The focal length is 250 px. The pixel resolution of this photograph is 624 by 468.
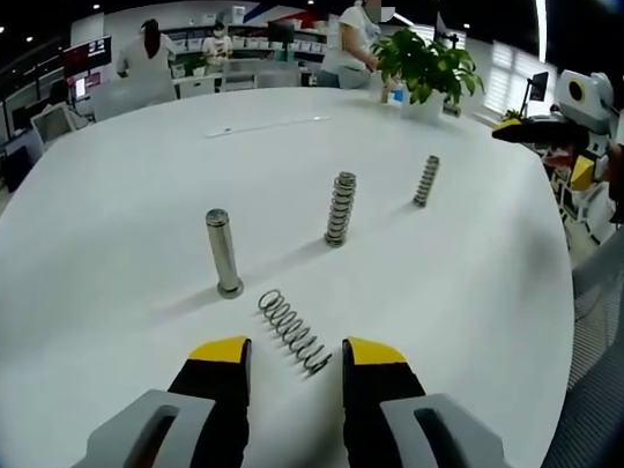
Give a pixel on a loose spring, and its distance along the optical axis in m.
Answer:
[292,332], 0.132 m

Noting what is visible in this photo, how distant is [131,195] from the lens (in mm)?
221

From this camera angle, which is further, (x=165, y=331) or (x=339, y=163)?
(x=339, y=163)

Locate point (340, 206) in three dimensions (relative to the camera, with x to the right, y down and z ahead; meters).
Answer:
(0.020, -0.019, 0.169)

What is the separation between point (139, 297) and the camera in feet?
0.429

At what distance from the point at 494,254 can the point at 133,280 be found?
1.069 ft

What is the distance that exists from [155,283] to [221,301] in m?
0.052

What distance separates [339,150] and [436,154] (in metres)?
0.224

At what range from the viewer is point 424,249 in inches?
7.89

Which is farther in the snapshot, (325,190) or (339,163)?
(339,163)

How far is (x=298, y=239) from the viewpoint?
0.637ft

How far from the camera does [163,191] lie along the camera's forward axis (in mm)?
232

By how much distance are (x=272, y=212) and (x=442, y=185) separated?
24.7 cm

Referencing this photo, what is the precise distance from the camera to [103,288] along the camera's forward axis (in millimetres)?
128

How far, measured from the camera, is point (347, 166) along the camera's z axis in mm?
316

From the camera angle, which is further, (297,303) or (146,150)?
(146,150)

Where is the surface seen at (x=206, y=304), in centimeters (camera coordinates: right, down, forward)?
(-6.6, 4.4, 13.8)

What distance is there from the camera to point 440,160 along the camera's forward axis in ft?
1.338
